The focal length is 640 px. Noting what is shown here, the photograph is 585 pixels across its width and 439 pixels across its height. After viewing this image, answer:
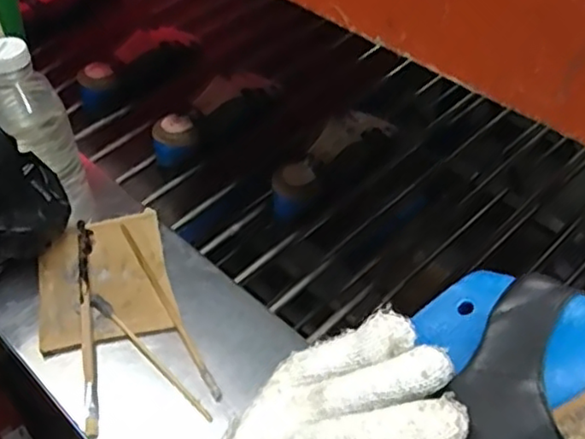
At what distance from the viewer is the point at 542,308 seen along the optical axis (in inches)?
9.91

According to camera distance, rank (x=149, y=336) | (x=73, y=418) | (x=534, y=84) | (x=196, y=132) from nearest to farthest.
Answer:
(x=534, y=84) < (x=73, y=418) < (x=149, y=336) < (x=196, y=132)

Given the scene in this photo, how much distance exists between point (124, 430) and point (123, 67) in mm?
624

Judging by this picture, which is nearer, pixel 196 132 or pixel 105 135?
pixel 196 132

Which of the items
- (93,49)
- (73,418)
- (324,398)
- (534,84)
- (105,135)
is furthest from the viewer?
(93,49)

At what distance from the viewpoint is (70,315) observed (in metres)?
0.706

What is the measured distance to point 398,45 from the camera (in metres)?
0.419

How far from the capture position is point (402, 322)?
10.38 inches

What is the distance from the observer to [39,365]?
68.1 cm

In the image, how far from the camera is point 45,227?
72.4 centimetres

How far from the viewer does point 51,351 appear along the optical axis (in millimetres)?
682

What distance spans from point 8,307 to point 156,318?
0.181 m

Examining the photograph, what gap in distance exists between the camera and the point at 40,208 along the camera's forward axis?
28.49 inches

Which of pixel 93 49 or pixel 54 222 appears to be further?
pixel 93 49

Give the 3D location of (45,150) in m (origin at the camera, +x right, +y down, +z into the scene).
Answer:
(-0.302, -0.084, 0.770)

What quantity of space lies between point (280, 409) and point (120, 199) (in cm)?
65.8

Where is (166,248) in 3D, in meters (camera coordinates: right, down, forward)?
(-0.161, 0.037, 0.804)

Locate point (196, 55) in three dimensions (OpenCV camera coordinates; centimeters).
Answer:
(-17.2, -29.1, 115.1)

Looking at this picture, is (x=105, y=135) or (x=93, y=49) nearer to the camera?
(x=105, y=135)

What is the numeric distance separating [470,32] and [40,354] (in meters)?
0.546

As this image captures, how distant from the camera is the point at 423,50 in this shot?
407 mm

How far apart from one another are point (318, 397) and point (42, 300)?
1.842 ft

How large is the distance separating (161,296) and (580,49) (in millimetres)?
526
